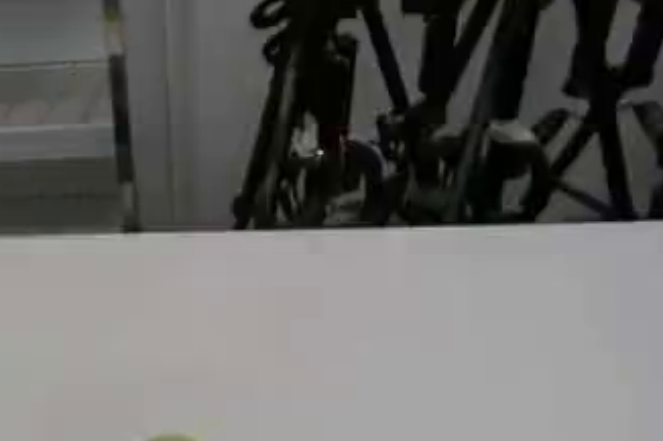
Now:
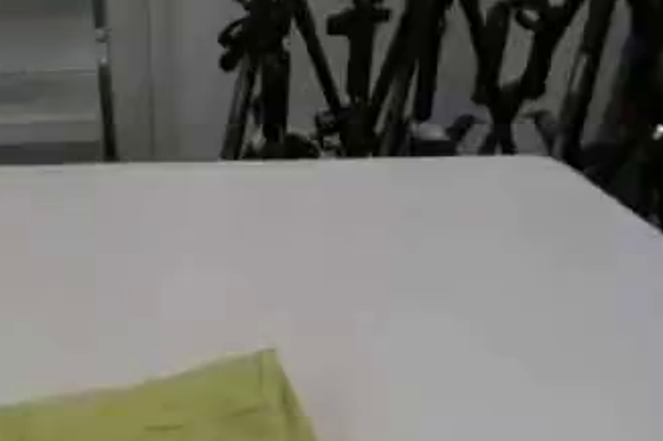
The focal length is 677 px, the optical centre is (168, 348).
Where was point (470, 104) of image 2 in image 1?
[563, 97]
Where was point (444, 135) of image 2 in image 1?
[530, 135]
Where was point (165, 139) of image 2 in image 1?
[180, 138]
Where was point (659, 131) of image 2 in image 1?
out of view
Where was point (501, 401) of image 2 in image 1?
out of view
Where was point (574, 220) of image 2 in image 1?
out of view
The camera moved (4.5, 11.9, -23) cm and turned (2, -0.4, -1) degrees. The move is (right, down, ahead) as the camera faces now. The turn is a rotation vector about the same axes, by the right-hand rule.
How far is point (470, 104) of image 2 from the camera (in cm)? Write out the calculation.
In image 1: (563, 97)
Lens distortion: small
With the camera's turn undone = (563, 97) rotated by (-2, 0.4, 1) degrees = (569, 129)
Disparity in x = 569 − 470 = 99 px
Pixels from centre = 569 − 168 = 401 px
Depth = (focal length × move right − pixels from centre × move ahead) ÷ disparity = (677 × 4.5 − 401 × (-23)) ÷ 99 = (3046.5 − (-9223)) ÷ 99 = 12269.5 ÷ 99 = 123.9 cm
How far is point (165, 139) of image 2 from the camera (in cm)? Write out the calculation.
In image 1: (180, 138)
Lens distortion: small
With the camera's turn undone = (180, 138) rotated by (-2, 0.4, 1) degrees = (188, 164)
Disparity in y = 164 − 139 = 25 px
Pixels from centre = 164 − 348 = -184 px
Depth = (focal length × move down − pixels from centre × move ahead) ÷ disparity = (677 × 11.9 − (-184) × (-23)) ÷ 25 = (8056.3 − 4232) ÷ 25 = 3824.3 ÷ 25 = 153.0 cm
